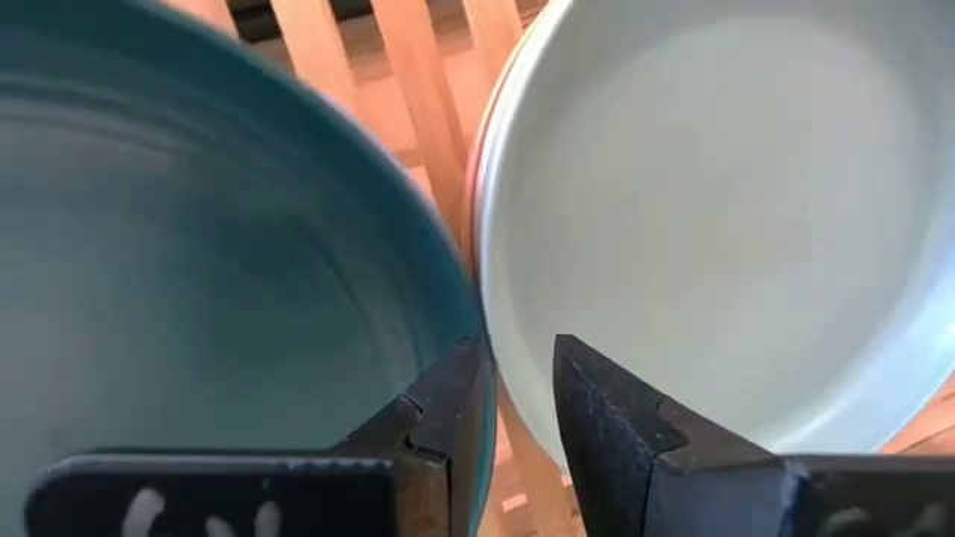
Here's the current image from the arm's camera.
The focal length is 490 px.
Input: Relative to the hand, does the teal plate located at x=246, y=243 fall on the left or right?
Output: Relative to my fingers, the teal plate is on my left.
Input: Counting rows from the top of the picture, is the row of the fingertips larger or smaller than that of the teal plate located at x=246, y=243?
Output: The row number is larger for the fingertips.
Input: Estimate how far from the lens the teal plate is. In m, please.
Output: Looking through the camera, the teal plate is about 0.119 meters away.
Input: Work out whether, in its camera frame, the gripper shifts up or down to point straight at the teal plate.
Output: To be aimed dead at the teal plate, I should move in my camera view up.
